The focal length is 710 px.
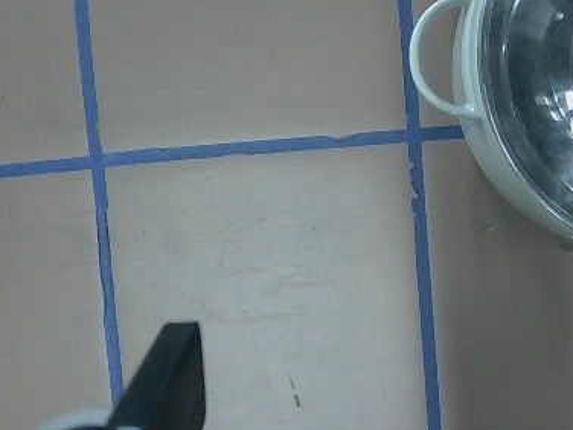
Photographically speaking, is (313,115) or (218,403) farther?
(218,403)

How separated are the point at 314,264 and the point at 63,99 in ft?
0.733

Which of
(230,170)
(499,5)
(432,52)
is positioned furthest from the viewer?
(230,170)

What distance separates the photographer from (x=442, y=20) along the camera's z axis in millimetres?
495

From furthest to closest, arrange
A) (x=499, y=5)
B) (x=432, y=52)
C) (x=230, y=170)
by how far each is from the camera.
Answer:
(x=230, y=170) > (x=432, y=52) > (x=499, y=5)

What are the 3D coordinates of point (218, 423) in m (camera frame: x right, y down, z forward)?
(-0.050, 0.156, 0.557)

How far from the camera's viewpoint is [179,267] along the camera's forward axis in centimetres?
54.8

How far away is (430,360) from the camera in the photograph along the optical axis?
527 mm

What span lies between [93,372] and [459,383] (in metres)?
0.275

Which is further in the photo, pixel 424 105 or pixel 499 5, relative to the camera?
pixel 424 105

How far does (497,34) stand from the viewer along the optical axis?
37.1 centimetres

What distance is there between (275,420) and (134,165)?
0.217 m

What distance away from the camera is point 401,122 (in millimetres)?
510

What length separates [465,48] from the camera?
383mm

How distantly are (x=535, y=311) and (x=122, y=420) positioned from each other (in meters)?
0.447

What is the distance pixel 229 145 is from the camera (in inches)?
20.90

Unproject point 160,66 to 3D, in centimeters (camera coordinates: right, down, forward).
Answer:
(-9.2, -11.0, 53.3)

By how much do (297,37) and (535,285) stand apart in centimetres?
25.1

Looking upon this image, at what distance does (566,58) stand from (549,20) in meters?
0.032

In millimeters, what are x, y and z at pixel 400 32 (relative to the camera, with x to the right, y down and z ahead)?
(82, -132, 503)

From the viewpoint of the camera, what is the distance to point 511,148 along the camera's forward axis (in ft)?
1.227

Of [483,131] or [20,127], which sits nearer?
[483,131]

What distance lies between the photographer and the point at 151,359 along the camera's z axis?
0.132 meters
